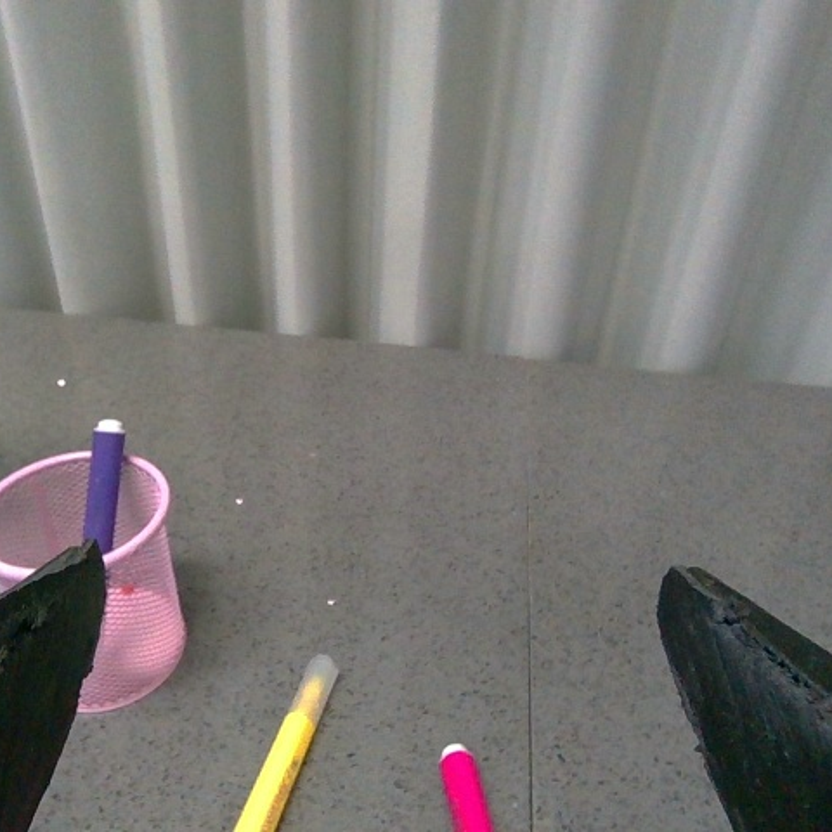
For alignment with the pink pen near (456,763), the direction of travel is right.
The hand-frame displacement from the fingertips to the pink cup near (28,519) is 0.16 meters to the left, 0.14 meters down and 0.19 meters forward.
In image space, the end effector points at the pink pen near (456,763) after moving down.
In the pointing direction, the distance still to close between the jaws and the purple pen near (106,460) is 0.20 meters.
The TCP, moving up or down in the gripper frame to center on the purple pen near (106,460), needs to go 0.11 meters down.
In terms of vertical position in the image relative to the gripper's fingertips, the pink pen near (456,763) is further down.
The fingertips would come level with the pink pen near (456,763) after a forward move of 0.11 meters.
